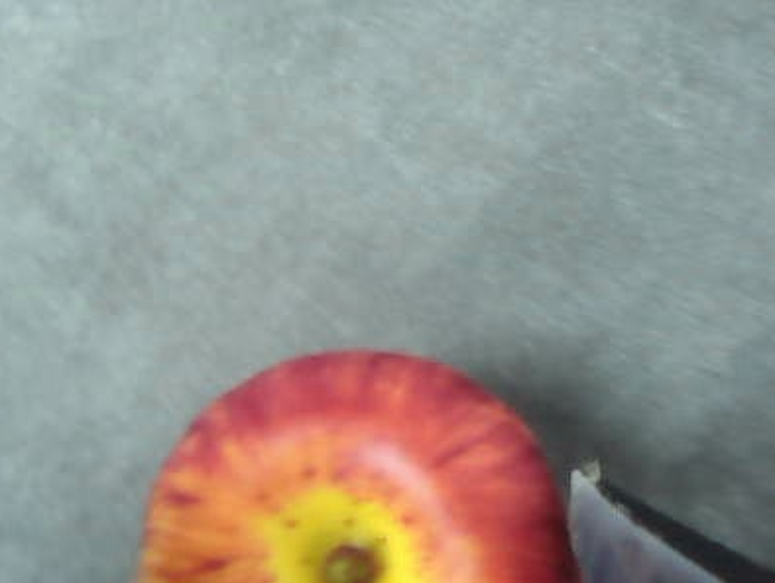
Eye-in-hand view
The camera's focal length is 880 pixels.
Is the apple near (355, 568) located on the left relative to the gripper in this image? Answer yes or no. no
